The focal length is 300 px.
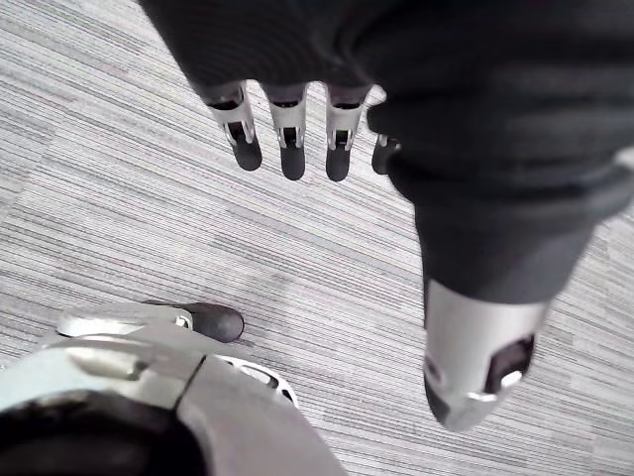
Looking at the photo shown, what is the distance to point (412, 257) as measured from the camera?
633mm

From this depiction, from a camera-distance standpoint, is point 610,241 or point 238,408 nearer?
point 238,408

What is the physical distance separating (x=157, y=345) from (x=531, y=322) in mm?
177

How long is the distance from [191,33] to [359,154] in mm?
585

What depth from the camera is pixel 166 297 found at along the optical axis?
0.49 m

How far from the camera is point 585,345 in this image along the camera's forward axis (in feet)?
2.43

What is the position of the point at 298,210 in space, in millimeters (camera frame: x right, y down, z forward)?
(-52, -69, 574)

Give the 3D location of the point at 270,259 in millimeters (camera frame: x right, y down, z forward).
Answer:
(-99, 23, 543)

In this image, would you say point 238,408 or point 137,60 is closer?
point 238,408

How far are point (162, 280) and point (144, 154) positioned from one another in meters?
0.21

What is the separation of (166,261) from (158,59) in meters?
0.36

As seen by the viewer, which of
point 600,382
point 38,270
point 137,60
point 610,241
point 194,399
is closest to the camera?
point 194,399

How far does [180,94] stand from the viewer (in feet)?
1.77

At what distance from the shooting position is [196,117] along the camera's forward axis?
1.783 ft

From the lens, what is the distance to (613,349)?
767mm

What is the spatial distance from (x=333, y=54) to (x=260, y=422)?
151mm

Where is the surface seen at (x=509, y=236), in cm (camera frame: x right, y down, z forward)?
(3.4, -0.2, 5.5)

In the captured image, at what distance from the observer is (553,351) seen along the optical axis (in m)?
0.71

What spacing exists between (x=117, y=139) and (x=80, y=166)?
0.230 ft

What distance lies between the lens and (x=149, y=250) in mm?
489

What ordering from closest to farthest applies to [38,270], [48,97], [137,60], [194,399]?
[194,399], [38,270], [48,97], [137,60]

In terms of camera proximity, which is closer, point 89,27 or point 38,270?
point 38,270

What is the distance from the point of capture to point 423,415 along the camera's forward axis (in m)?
0.59
